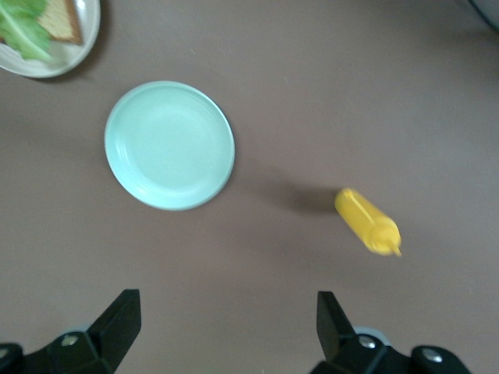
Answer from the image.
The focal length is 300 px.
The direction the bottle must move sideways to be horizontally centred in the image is left.
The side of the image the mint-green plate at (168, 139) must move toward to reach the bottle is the right.
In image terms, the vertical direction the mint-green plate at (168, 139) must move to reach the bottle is down.
